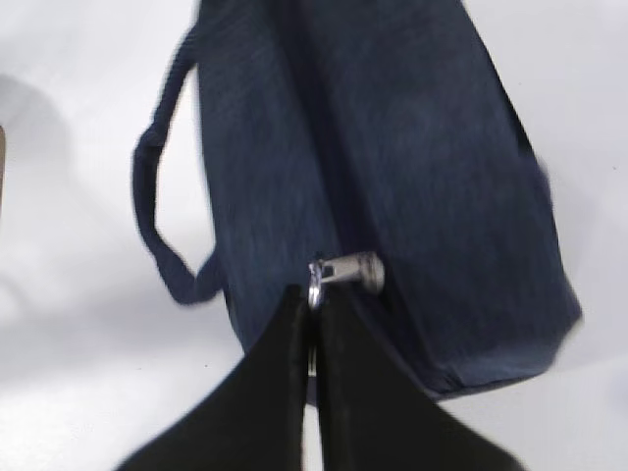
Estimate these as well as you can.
- Measure the white tabletop seen at column 79, row 343 to the spot at column 135, row 428, straight line. [inches] Tell me briefly.
- That's roughly 2.9 inches.
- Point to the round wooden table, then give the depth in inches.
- This image doesn't seem to have a round wooden table in it.
